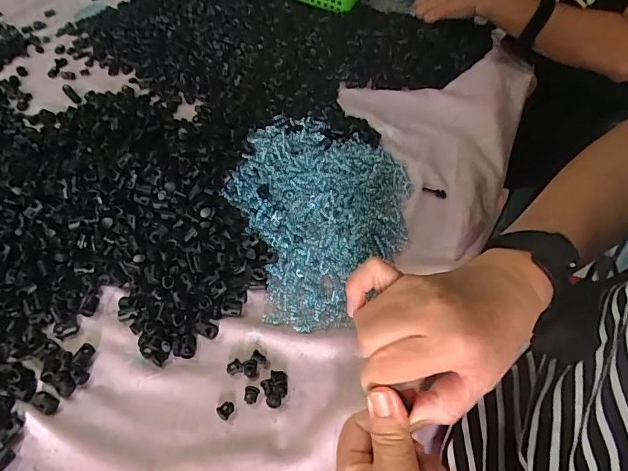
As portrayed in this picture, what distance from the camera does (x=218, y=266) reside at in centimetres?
43.3

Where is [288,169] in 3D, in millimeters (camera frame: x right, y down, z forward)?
(-32, -83, 525)

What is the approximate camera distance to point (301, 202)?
19.75 inches

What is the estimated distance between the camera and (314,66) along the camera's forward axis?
0.667 m

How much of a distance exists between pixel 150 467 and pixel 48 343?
0.152m

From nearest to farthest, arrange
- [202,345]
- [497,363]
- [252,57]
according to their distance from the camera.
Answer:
[497,363]
[202,345]
[252,57]

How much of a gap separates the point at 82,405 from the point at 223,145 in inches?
12.20

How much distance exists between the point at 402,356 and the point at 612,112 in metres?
0.611

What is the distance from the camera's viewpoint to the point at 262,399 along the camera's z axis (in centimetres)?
37.2

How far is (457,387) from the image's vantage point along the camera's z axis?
0.283 m

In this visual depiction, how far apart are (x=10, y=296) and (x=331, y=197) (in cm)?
34.8

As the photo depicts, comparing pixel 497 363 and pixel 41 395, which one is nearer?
pixel 497 363

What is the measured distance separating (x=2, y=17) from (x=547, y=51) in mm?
957

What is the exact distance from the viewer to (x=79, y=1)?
0.801m

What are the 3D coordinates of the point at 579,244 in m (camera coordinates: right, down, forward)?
(0.212, 0.006, 0.349)

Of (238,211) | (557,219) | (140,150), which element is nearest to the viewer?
(557,219)

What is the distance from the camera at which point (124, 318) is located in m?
0.404

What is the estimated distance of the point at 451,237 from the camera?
0.490 metres

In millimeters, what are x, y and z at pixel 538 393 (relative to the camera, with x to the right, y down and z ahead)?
(168, 119, 332)

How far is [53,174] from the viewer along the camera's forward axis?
43.7 cm

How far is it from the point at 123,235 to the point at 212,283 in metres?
0.109

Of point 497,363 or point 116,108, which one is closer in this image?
point 497,363

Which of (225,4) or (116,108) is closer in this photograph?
(116,108)
